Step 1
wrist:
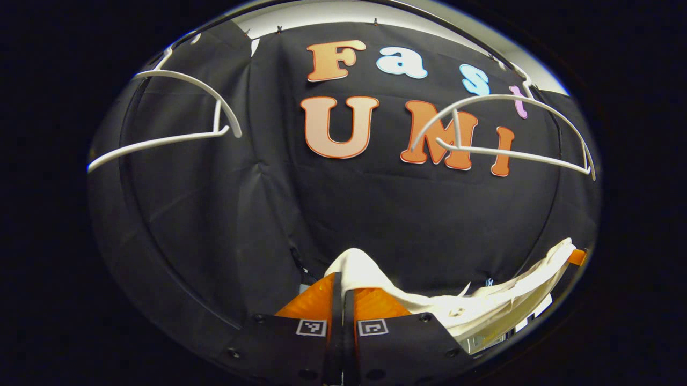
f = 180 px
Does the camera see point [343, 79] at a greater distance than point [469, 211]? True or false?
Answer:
false
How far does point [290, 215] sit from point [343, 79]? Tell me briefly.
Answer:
About 804 mm apart.
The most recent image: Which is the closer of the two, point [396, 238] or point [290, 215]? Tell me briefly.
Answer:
Point [396, 238] sits closer.
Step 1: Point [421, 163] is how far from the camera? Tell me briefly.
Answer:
The camera is 629 mm from point [421, 163].
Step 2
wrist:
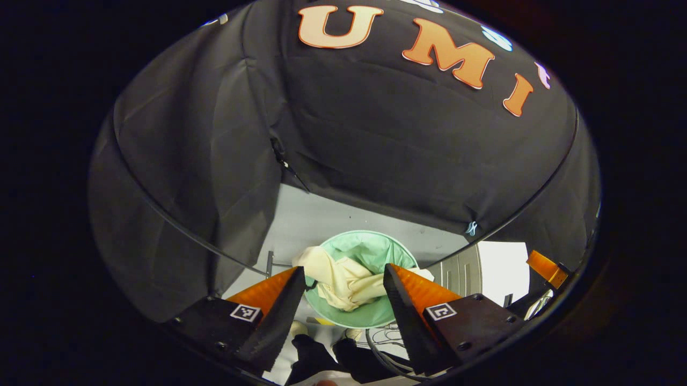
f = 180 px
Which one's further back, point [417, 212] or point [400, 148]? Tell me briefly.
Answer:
The more distant is point [417, 212].
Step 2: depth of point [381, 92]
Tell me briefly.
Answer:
Depth: 533 mm.
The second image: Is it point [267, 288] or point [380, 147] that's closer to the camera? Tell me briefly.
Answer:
Point [267, 288] is closer.
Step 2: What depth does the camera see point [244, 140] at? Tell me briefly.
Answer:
Somewhere near 671 mm.
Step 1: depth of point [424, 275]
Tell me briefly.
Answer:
About 818 mm from the camera.
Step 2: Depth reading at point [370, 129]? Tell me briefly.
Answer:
Approximately 686 mm.
